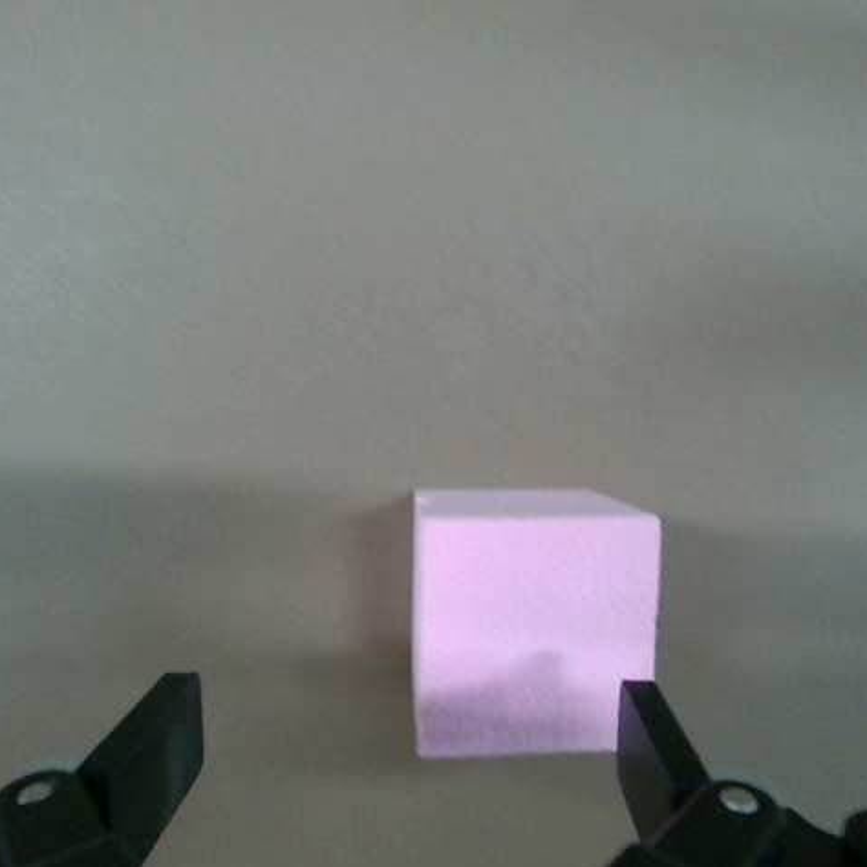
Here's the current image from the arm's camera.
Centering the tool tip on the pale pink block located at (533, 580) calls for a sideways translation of 0.029 m to the right.
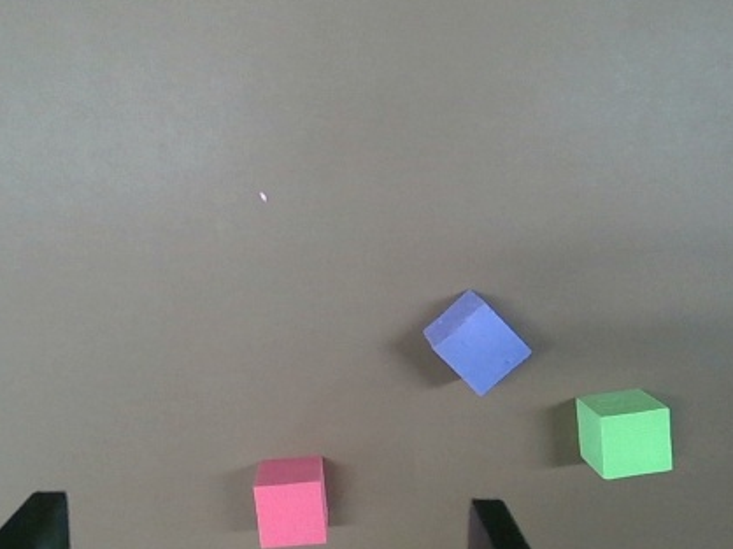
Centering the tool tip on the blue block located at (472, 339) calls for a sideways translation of 0.146 m to the right.
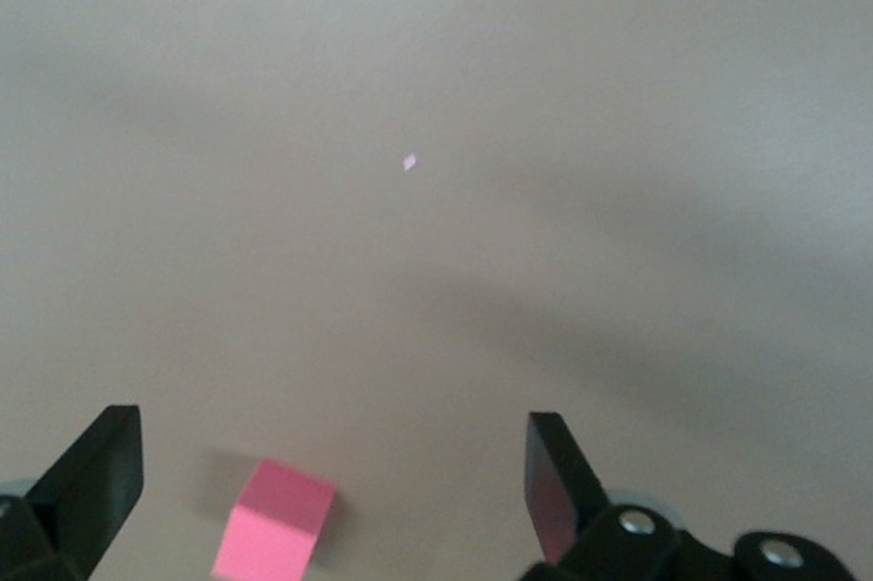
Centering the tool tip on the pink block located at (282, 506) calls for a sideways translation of 0.056 m to the left.
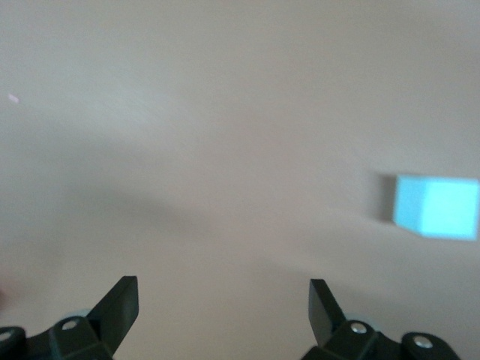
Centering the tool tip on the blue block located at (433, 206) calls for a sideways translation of 0.223 m to the right.
